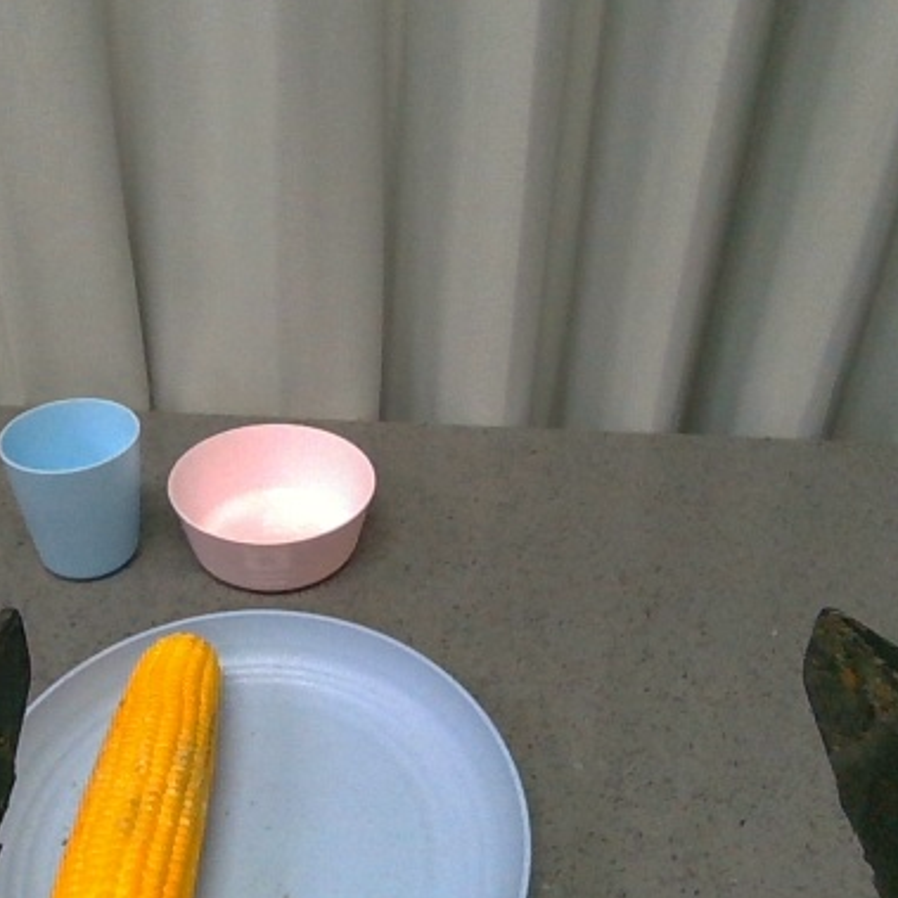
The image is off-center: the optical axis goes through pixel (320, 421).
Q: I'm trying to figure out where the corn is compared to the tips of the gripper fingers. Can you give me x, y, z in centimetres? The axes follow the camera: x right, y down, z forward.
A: [-7.6, 14.0, 21.9]
